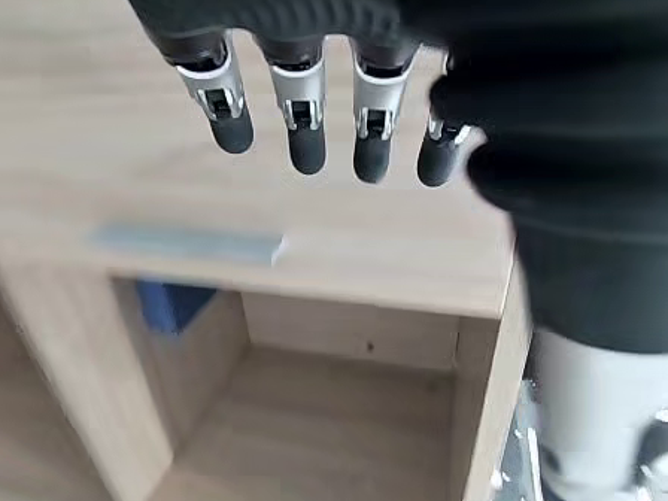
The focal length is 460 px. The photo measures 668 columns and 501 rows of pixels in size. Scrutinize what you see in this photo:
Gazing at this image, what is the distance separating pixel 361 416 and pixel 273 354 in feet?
0.623

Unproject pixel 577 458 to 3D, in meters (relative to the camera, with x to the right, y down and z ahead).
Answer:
(0.063, 0.054, 0.117)

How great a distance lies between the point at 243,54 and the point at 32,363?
744mm

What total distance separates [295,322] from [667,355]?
71.6 centimetres

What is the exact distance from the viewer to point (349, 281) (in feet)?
0.954

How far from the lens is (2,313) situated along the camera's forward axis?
0.782 m

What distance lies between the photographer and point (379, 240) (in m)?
0.274

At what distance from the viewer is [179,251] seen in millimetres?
310

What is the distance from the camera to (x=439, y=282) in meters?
0.275

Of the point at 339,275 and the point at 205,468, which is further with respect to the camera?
the point at 205,468

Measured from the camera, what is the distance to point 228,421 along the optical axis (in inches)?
25.97

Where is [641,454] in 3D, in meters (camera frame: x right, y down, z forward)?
(0.081, 0.053, 0.118)

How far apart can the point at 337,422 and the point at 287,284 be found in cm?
41.8

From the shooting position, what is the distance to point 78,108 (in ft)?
0.919

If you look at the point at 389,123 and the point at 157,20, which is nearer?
the point at 157,20

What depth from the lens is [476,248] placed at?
0.858 feet

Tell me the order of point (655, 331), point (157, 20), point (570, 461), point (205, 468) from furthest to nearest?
1. point (205, 468)
2. point (570, 461)
3. point (157, 20)
4. point (655, 331)

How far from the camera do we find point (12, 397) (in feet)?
2.307

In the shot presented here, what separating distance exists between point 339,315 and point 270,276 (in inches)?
17.51

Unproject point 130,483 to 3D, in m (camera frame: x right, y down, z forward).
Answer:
(-0.246, 0.284, 0.553)

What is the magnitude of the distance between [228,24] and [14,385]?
32.56 inches

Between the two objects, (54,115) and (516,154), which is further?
(54,115)

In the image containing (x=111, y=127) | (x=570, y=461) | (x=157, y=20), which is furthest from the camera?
(x=111, y=127)
